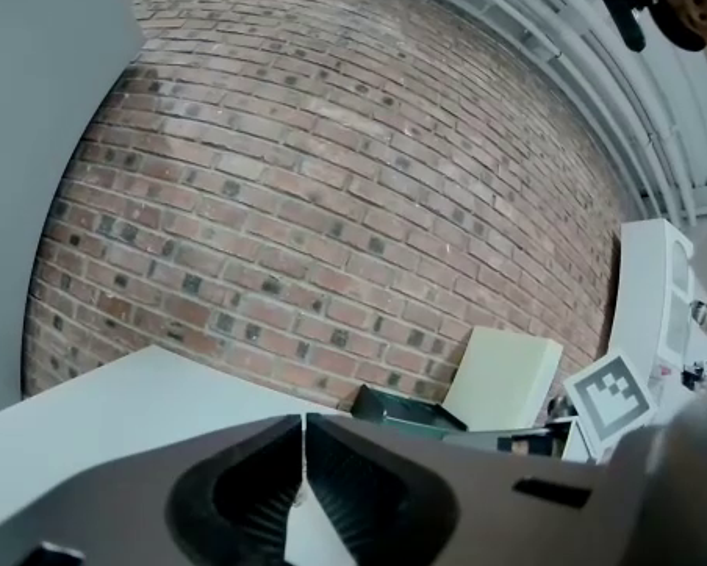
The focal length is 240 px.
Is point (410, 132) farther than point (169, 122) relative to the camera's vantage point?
Yes

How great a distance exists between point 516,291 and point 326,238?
636 millimetres

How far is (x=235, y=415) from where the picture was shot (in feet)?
1.068

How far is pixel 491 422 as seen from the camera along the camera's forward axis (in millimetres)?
454

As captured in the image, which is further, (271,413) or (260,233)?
(260,233)

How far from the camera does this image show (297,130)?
20.50 inches

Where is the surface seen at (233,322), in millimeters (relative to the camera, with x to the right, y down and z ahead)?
(-261, 87, 468)

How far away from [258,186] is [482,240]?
62.5 cm

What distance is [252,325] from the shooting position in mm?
481

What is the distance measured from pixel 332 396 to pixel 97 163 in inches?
34.11

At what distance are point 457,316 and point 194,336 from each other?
67.2 centimetres

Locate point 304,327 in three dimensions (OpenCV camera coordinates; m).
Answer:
(-0.109, 0.101, 0.517)

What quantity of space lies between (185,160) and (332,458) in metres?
0.638

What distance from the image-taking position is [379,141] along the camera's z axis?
58.4 centimetres

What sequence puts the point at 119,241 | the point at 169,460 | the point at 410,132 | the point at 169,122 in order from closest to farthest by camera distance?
the point at 169,460 → the point at 119,241 → the point at 169,122 → the point at 410,132

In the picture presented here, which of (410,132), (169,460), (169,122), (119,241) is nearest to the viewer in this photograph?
(169,460)

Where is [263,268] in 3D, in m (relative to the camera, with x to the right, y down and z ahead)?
(-0.196, -0.035, 0.493)

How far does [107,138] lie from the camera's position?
361 millimetres

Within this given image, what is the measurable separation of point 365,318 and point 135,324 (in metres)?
0.551

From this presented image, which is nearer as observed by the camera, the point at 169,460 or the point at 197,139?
the point at 169,460

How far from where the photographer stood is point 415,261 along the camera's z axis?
604mm

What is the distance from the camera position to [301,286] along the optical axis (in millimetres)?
516

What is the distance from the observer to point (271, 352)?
19.39 inches
